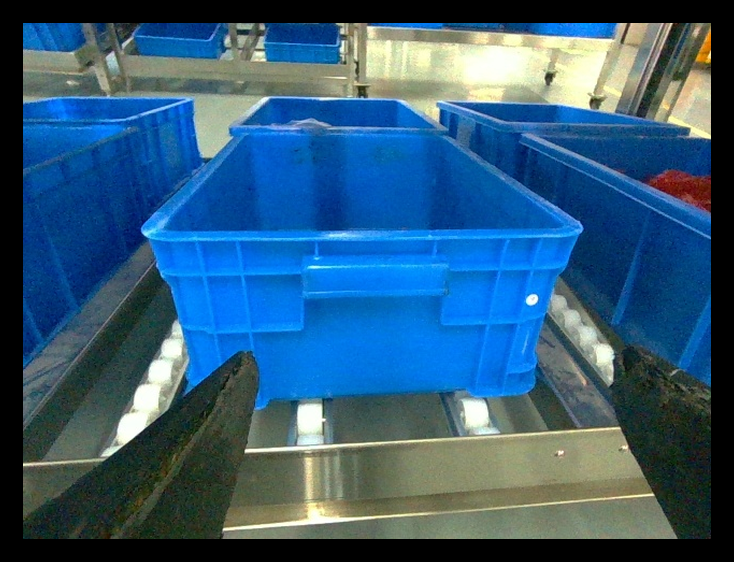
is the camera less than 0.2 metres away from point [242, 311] No
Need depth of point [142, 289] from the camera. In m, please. 0.538 metres
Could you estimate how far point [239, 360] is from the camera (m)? 0.092 metres
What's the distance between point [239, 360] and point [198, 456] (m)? 0.023 metres
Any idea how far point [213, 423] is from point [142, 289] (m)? 0.531 metres
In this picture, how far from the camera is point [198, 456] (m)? 0.074 metres
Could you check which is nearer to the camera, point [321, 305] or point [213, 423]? Point [213, 423]
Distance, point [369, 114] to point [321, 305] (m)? 0.834 metres
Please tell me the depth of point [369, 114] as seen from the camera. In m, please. 1.035 metres
